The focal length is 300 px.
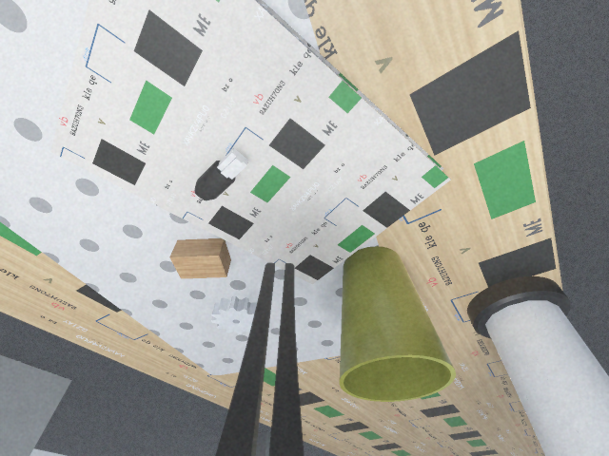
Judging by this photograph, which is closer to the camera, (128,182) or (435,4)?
(435,4)

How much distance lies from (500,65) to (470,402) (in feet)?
1.81

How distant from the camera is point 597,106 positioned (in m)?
0.82

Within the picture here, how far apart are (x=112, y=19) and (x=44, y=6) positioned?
0.04 m

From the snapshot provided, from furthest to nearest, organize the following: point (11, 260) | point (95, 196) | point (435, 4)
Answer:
1. point (11, 260)
2. point (95, 196)
3. point (435, 4)

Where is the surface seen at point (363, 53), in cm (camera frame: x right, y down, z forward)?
(3.3, -9.7, 16.7)

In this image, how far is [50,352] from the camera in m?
1.80

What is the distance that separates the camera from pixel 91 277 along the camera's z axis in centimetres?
30.0

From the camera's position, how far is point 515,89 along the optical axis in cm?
17.9

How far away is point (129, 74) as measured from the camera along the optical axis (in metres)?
0.16

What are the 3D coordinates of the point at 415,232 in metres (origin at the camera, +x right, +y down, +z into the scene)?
(0.094, 0.004, 0.256)

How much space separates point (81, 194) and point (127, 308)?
0.514ft

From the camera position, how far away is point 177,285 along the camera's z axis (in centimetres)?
30.7

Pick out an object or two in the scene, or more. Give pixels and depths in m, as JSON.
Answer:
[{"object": "gear", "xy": [234, 314], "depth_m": 0.317}, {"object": "plug", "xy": [220, 176], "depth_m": 0.186}, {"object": "book", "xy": [251, 100], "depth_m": 0.169}, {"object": "block", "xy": [201, 258], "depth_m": 0.247}, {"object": "cup", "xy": [387, 332], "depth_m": 0.197}]

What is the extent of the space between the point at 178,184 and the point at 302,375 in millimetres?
360

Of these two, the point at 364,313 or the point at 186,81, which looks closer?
the point at 186,81

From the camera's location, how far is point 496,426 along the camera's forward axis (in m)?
0.60

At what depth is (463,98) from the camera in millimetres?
183
